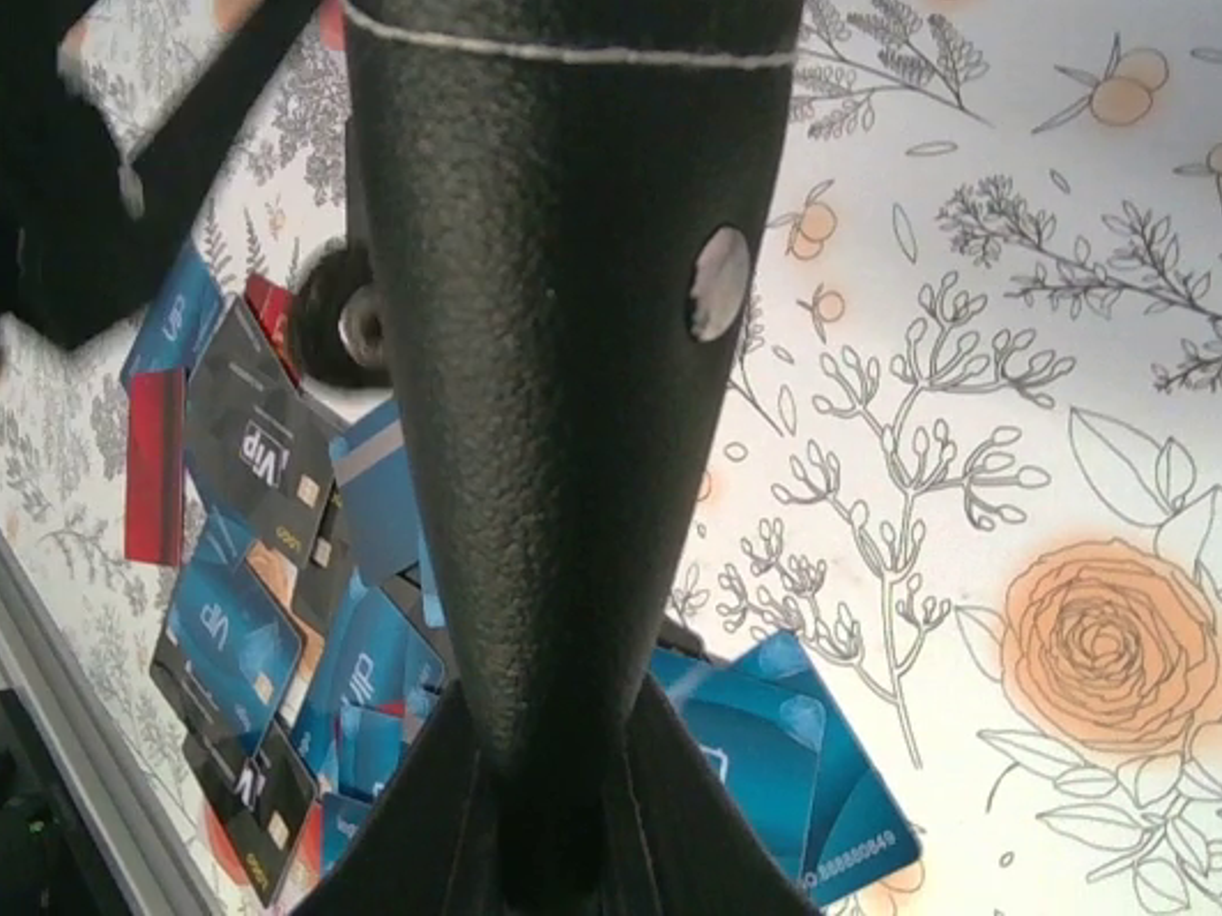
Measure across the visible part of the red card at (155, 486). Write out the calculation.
Physical span ~ 8.5 cm
Edges: (155, 373), (155, 565)
Apparent span = 565 - 373 = 192 px
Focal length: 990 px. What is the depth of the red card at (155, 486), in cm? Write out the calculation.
Distance from the camera = focal length * physical span / apparent span = 990 * 8.5 / 192 = 43.8 cm
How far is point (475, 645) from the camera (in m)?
0.066
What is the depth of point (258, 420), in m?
0.380
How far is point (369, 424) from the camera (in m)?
0.333
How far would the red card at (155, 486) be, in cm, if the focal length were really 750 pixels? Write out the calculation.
Distance from the camera = focal length * physical span / apparent span = 750 * 8.5 / 192 = 33.2 cm
